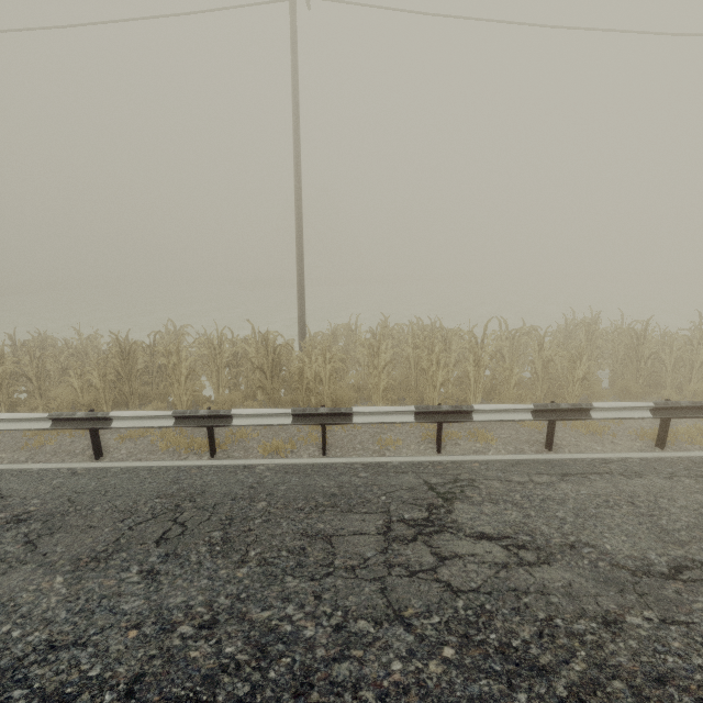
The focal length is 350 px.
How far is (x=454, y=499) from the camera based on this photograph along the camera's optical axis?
4.75 meters

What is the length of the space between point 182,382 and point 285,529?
5.03 m

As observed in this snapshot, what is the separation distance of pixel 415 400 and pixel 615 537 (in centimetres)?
462

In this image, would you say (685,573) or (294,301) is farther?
(294,301)

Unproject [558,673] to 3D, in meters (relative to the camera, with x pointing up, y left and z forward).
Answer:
(-2.44, -1.57, 2.66)

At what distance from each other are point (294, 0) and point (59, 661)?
1497cm

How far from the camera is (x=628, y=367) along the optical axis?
9281 mm

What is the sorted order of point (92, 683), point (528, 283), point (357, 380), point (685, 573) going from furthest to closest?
point (528, 283) → point (357, 380) → point (685, 573) → point (92, 683)

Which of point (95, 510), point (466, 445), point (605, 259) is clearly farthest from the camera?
point (605, 259)

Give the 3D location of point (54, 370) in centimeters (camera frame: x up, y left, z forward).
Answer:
(-53, 819, 969)

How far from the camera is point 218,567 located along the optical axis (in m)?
3.67

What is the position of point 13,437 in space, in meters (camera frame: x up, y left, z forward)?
(-1.77, 6.92, 7.20)

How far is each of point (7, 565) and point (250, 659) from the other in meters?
3.03

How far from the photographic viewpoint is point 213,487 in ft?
16.8

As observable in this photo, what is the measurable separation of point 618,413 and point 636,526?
7.65 feet

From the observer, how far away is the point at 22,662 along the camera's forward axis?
2795mm

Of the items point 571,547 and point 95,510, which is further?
point 95,510

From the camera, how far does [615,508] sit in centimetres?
452

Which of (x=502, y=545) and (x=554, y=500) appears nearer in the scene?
(x=502, y=545)

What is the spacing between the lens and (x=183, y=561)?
148 inches

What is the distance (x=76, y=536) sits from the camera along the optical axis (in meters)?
4.16
